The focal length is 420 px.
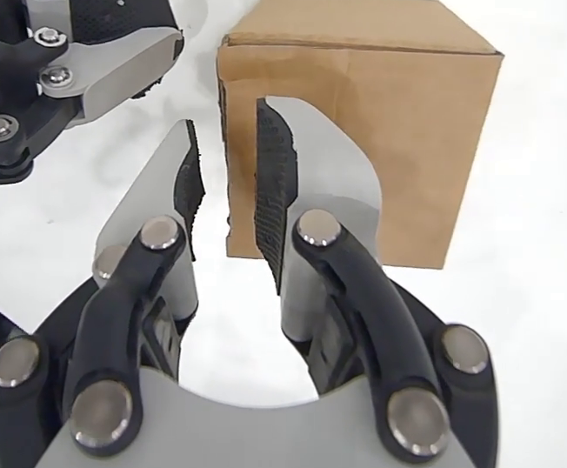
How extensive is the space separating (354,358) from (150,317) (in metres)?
0.037

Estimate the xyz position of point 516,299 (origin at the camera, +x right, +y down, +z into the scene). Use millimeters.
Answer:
(144, 41, 276)

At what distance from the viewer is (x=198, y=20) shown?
18.8 cm

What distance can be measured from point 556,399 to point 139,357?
35.8 cm

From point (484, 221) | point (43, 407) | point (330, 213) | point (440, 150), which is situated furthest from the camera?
point (484, 221)

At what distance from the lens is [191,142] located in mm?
112

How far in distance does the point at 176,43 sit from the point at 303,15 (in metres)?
0.051

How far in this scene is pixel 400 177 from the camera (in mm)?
126

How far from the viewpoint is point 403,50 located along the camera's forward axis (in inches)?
4.07

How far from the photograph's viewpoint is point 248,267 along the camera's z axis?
295 millimetres

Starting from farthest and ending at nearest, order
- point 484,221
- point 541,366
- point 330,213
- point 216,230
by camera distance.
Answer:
point 541,366, point 216,230, point 484,221, point 330,213

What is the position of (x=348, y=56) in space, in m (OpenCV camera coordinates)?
(0.017, -0.047, 0.107)

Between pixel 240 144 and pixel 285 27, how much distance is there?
0.129ft

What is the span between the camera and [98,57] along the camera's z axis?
126mm

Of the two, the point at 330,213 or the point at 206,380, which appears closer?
the point at 330,213

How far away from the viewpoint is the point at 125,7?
12.8cm

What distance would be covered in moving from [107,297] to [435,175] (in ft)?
0.309

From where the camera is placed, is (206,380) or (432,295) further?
(206,380)

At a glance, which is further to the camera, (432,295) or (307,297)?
(432,295)

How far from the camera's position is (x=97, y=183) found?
26.3 cm

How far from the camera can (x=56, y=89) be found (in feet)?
0.383

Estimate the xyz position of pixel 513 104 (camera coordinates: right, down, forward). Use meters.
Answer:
(0.111, -0.061, 0.195)

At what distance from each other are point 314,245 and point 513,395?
323 mm
